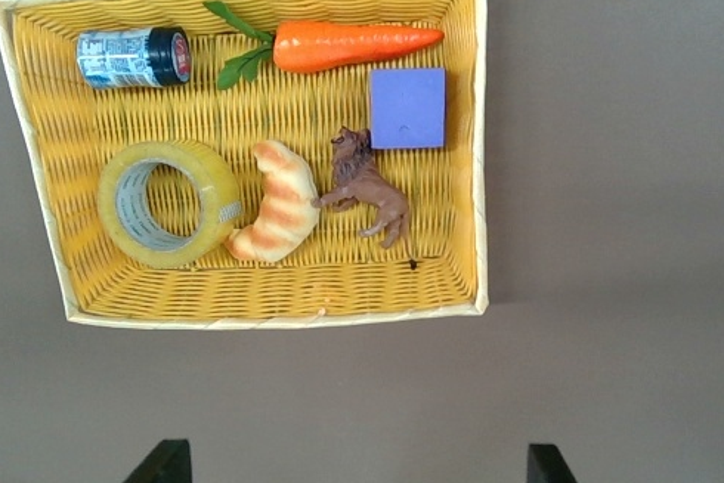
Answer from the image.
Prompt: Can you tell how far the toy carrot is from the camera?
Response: 47.3 cm

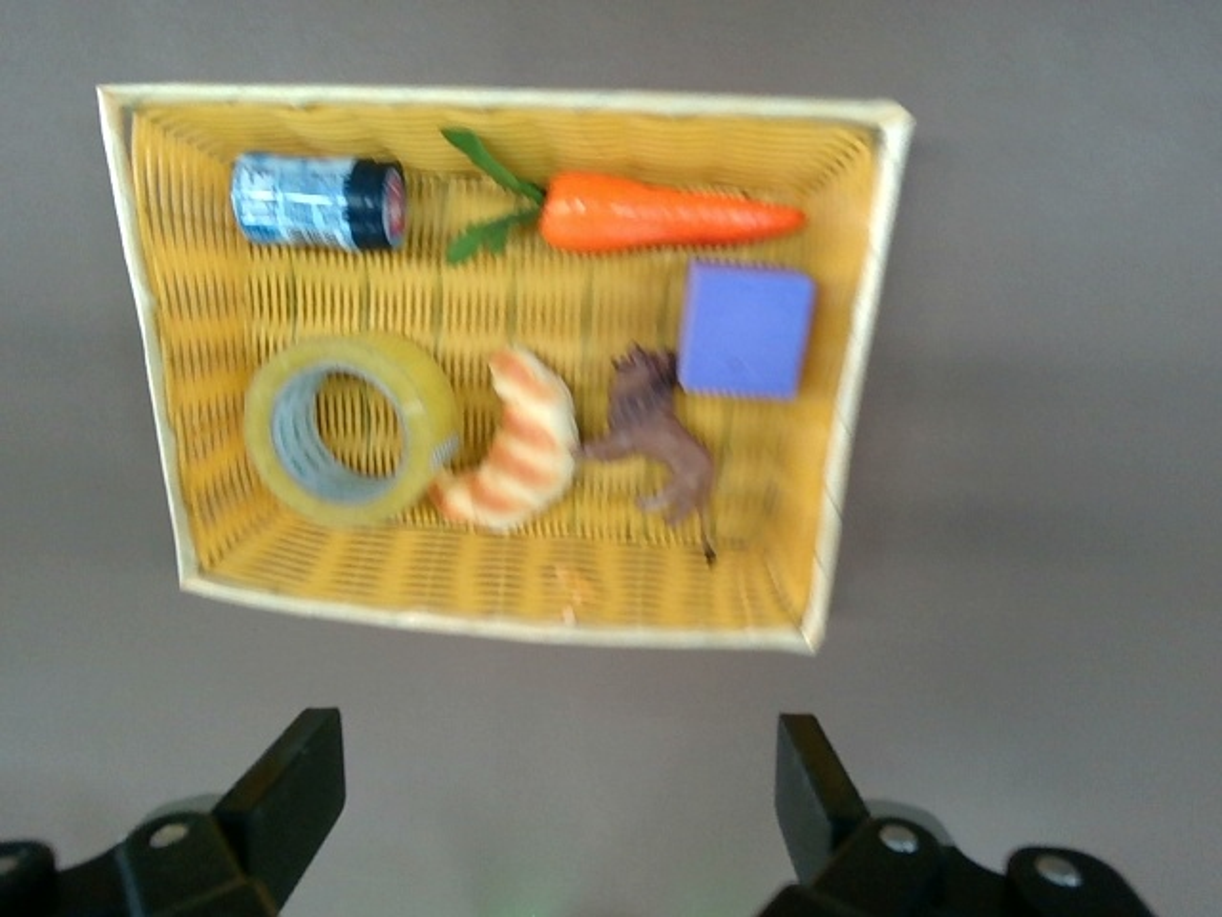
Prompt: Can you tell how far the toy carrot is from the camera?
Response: 38.8 cm

